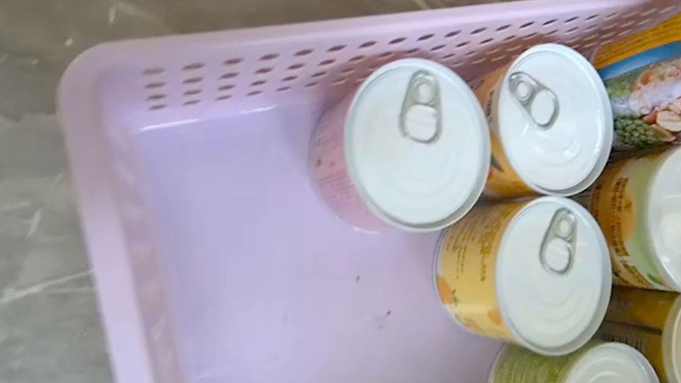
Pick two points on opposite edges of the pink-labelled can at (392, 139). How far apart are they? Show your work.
Physical size ~ 7.4 cm
Edges: (353, 90), (456, 220)
Size in the image = sqrt((456 - 353)**2 + (220 - 90)**2) = 166 px
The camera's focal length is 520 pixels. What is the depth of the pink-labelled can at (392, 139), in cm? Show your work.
Distance from the camera = focal length * physical size / size in the image = 520 * 7.4 / 166 = 23.2 cm
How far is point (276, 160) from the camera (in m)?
0.27
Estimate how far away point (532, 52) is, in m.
0.27
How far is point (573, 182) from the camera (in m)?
0.27
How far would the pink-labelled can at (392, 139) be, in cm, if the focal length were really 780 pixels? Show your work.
Distance from the camera = focal length * physical size / size in the image = 780 * 7.4 / 166 = 34.8 cm
